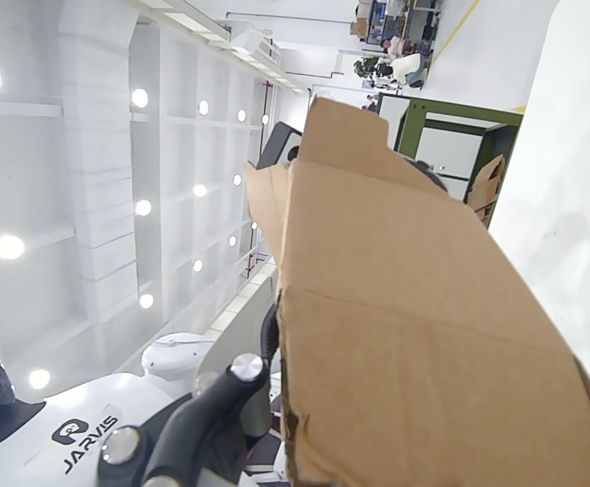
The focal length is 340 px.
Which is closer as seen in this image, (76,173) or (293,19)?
(76,173)

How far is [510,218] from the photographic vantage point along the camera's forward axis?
55.0 cm

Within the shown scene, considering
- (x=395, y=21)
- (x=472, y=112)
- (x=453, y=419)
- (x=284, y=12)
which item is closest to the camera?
(x=453, y=419)

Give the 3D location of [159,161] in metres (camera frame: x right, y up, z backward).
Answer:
(-2.092, 1.245, -5.155)

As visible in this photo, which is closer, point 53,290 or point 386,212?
point 386,212

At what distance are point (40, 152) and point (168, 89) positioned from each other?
2.273m

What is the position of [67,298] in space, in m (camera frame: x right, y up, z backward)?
(-3.029, -0.710, -4.271)

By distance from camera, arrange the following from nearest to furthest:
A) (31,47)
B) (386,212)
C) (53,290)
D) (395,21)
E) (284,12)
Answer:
(386,212), (31,47), (53,290), (395,21), (284,12)

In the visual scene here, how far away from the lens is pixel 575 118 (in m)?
0.419

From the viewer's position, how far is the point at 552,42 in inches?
19.96

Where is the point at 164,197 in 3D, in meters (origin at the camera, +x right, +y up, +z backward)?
(-2.135, 0.735, -5.419)

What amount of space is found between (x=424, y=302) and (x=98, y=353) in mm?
5416

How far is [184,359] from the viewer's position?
54.9cm

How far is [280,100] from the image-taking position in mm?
7656

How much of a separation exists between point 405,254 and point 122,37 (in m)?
5.472

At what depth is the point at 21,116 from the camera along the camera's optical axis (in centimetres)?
357.0

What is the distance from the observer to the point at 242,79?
709.6 centimetres

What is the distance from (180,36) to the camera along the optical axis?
543.7cm

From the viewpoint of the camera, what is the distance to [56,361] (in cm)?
402.3

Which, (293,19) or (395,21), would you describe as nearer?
(395,21)

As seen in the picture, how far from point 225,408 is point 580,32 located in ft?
2.058

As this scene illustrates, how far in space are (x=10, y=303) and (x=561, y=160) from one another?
4.898m

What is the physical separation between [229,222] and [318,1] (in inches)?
166.25
